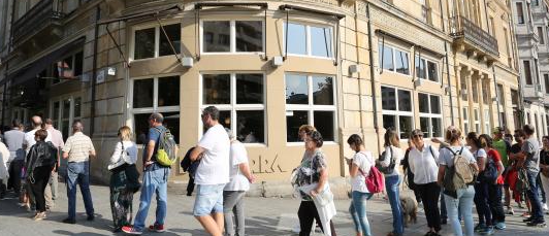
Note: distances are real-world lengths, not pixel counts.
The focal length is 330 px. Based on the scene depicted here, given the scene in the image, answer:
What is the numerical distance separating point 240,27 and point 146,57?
10.0 feet

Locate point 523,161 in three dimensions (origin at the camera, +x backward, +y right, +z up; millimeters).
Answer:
(-6799, 5074, -896)

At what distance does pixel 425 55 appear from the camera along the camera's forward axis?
48.8 feet

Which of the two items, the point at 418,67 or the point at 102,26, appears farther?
the point at 418,67

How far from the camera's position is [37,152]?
574 cm

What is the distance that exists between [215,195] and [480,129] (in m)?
20.2

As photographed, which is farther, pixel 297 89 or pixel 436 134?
pixel 436 134

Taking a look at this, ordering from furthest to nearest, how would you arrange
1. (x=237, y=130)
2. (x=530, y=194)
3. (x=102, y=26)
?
(x=102, y=26)
(x=237, y=130)
(x=530, y=194)

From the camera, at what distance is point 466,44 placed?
17.3 m

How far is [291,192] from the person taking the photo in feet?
28.0

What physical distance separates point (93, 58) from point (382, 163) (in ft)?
33.4

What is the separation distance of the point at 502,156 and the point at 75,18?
1452 centimetres

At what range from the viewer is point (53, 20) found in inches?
505

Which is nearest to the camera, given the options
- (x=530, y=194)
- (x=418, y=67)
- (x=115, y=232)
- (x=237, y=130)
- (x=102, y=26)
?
(x=115, y=232)

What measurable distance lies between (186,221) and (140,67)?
18.4 ft

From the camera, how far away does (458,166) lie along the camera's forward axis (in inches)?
183

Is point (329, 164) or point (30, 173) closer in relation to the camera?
point (30, 173)

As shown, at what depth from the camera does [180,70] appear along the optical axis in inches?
360

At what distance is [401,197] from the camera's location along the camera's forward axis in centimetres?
605

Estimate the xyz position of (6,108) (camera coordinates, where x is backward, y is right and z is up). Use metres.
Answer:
(-17.40, -14.52, 0.49)

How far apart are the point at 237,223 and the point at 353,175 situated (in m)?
1.80

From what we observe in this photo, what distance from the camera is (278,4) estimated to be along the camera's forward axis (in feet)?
31.3

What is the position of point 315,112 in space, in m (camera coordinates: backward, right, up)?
(-9.86, 1.20, 0.14)
